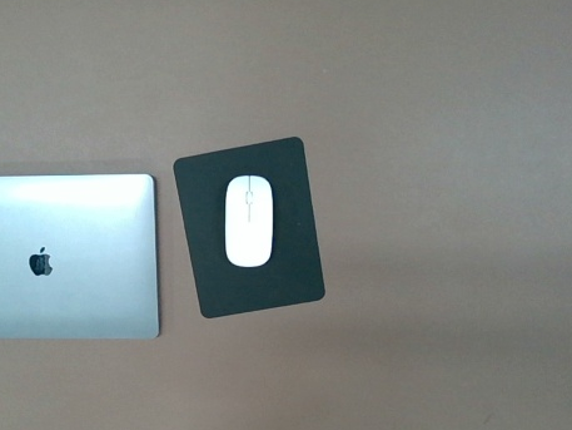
the mouse - width ... 0.056 meters.
physical length of the mouse ... 0.111 meters.
the mouse depth estimate ... 0.582 meters.
